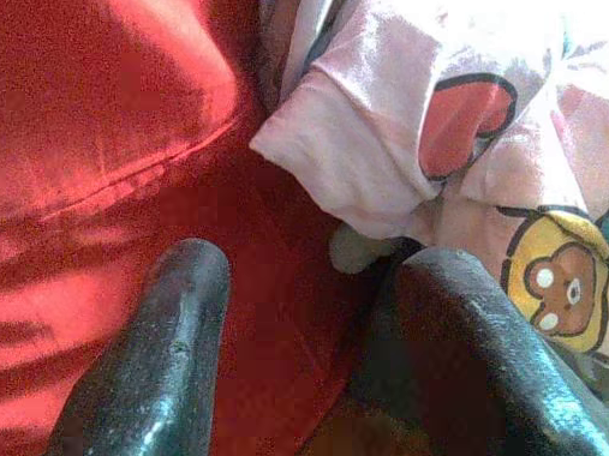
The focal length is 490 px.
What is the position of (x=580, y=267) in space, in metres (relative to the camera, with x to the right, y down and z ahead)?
(0.134, 0.019, 0.239)

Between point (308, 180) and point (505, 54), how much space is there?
0.363 feet

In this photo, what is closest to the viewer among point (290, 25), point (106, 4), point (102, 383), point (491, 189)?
point (102, 383)

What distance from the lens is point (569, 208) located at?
0.774 feet

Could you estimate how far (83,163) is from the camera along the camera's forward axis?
164 millimetres

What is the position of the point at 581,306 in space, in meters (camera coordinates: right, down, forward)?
(0.137, 0.039, 0.241)

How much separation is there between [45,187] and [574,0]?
0.874 feet

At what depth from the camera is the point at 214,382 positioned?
0.251 feet

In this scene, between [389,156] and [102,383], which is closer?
[102,383]

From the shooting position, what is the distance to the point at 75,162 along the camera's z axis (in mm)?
161

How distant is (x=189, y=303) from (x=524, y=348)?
0.159ft

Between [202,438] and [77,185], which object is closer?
[202,438]

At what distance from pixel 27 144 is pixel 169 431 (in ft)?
0.402

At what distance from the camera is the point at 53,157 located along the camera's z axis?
15.3 centimetres

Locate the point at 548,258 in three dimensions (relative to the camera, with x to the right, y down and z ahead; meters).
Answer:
(0.117, 0.015, 0.236)

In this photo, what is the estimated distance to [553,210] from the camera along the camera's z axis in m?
0.237

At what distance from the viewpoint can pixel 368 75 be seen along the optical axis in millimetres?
218

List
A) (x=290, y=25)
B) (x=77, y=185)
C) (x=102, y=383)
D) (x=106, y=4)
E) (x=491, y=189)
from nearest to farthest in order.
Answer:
1. (x=102, y=383)
2. (x=106, y=4)
3. (x=77, y=185)
4. (x=290, y=25)
5. (x=491, y=189)

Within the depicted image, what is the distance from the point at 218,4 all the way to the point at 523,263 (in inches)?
7.19

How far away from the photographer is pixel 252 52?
223 millimetres

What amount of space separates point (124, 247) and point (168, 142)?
5.4cm

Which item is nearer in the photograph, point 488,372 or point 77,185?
point 488,372

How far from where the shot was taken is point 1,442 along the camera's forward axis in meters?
0.207
